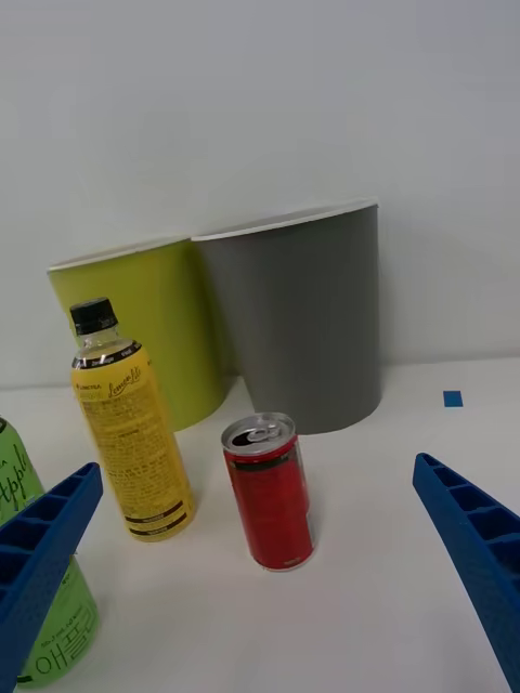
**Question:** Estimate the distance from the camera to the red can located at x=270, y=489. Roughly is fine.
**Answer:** 279 mm

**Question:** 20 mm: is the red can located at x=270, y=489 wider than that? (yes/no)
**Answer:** yes

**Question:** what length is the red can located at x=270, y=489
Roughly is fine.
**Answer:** 113 mm

